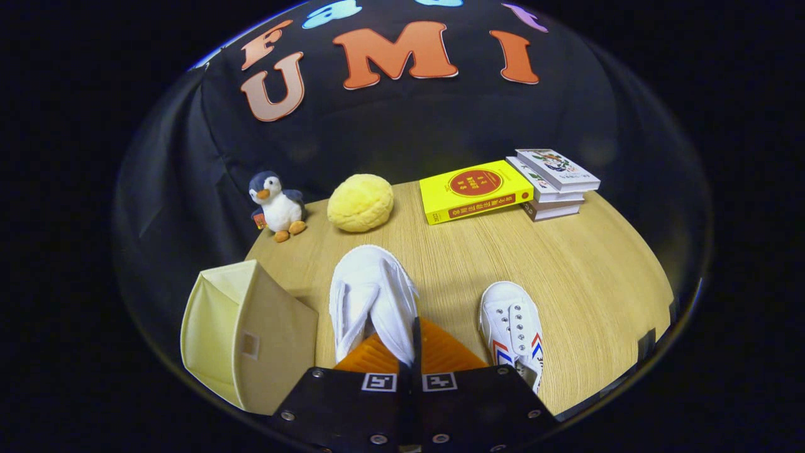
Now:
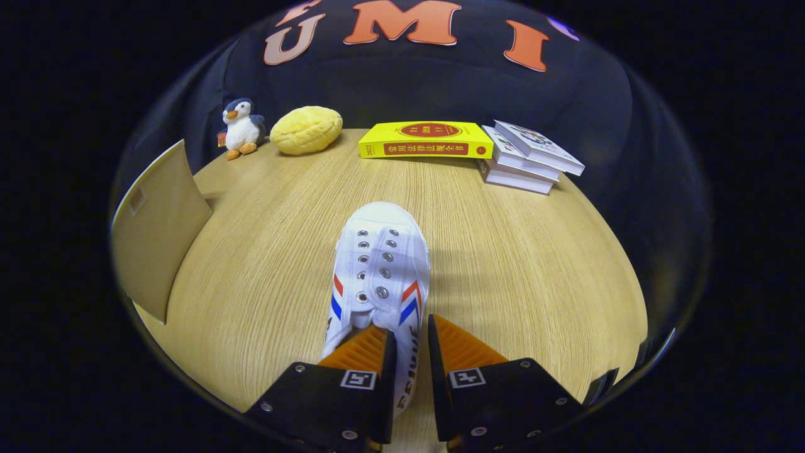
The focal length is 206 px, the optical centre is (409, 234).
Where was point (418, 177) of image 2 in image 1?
[486, 234]
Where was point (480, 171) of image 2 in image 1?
[526, 211]
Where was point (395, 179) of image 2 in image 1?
[471, 242]
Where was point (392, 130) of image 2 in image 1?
[444, 190]
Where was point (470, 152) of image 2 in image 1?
[517, 199]
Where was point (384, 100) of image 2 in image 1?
[408, 150]
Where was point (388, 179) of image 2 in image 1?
[467, 243]
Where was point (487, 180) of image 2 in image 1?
[535, 219]
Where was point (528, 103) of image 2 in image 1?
[532, 121]
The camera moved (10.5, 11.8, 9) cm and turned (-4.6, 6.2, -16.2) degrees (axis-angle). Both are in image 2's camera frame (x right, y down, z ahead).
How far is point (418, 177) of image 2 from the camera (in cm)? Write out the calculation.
Same point in image 1: (486, 234)
Lens distortion: too large to triangulate
Depth by eye: about 34.3 cm
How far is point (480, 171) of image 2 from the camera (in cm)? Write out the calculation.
Same point in image 1: (526, 211)
Lens distortion: too large to triangulate
Depth by eye: about 38.2 cm
